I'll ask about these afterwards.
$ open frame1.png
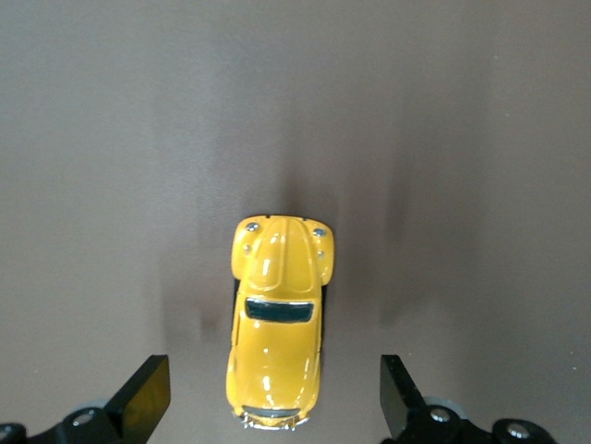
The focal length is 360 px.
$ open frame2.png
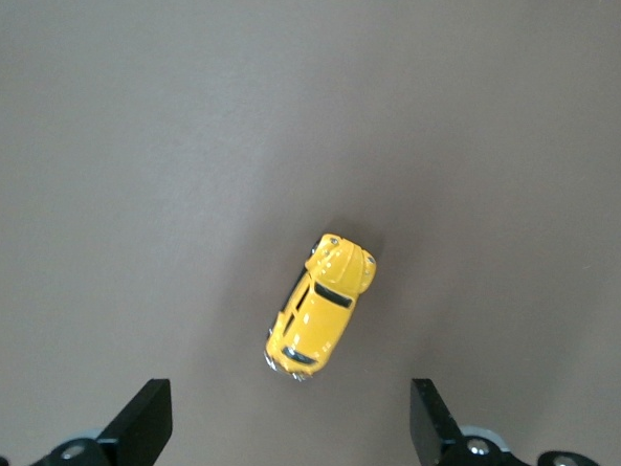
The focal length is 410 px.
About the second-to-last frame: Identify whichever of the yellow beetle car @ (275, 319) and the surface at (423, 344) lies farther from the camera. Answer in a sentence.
Of the yellow beetle car @ (275, 319) and the surface at (423, 344), the one with the larger depth is the surface at (423, 344).
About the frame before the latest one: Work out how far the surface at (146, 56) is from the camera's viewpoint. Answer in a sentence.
The camera depth at the surface at (146, 56) is 160 mm.
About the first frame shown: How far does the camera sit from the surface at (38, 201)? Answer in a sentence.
The range from the camera to the surface at (38, 201) is 167 mm.
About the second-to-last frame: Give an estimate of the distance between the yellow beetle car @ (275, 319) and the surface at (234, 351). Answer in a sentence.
Measured point to point, the yellow beetle car @ (275, 319) and the surface at (234, 351) are 28 mm apart.
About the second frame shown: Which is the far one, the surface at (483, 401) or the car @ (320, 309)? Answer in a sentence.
Of the surface at (483, 401) and the car @ (320, 309), the more remote from the camera is the surface at (483, 401).
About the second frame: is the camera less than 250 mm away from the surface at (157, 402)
yes
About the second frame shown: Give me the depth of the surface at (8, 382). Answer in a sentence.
The picture puts the surface at (8, 382) at a depth of 294 mm.
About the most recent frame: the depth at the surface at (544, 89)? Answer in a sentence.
The surface at (544, 89) is at a depth of 304 mm.
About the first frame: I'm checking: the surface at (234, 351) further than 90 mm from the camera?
yes
